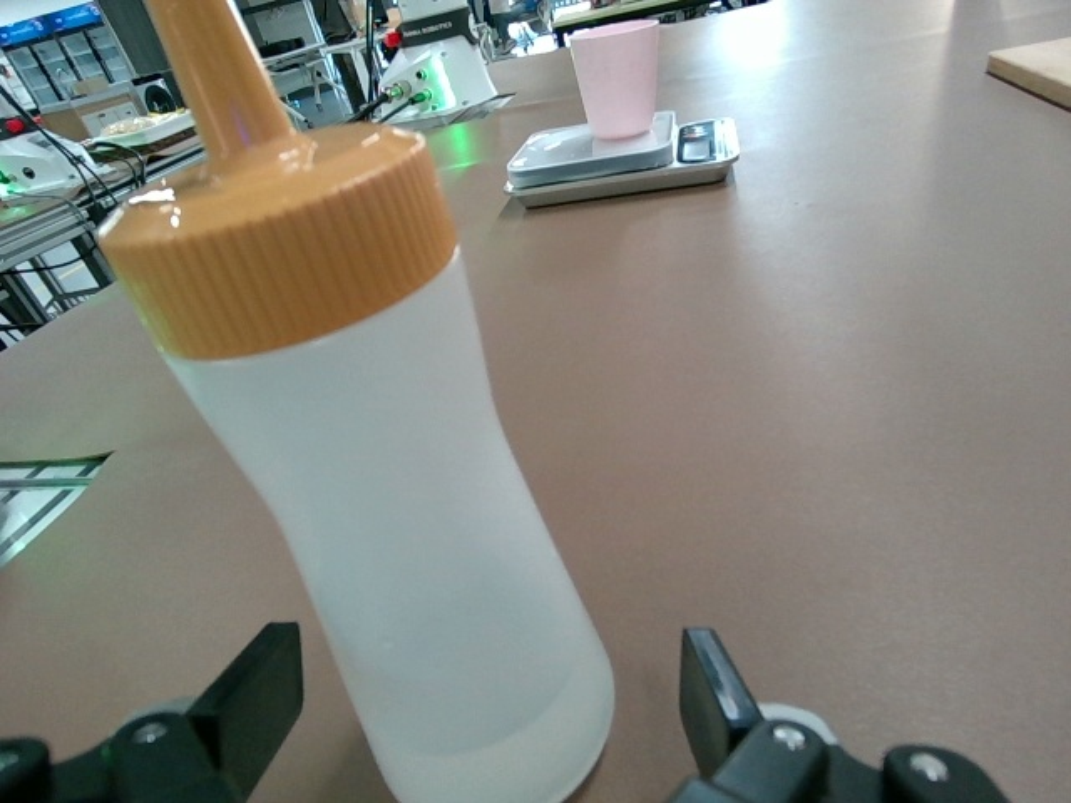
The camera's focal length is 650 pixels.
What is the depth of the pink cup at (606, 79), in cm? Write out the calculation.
True size ≈ 6.8 cm
Edge pixels: (578, 79), (656, 79)
Size in pixels = 656 - 578 = 78 px
Distance = focal length · true size / size in pixels = 650 · 6.8 / 78 = 56.7 cm
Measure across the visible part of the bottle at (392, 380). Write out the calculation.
True size ≈ 4.6 cm
Edge pixels: (238, 463), (477, 335)
Size in pixels = √((477 - 238)² + (463 - 335)²) = 271 px
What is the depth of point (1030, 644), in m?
0.173
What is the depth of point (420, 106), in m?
1.055
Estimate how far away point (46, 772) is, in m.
0.101
